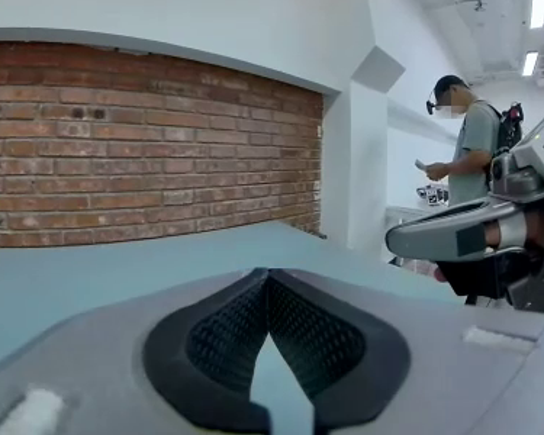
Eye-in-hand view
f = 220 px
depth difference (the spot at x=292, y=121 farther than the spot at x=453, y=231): 0.876 metres
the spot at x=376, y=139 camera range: 1.142 metres
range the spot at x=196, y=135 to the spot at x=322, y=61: 0.708 metres
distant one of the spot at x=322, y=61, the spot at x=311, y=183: The spot at x=311, y=183
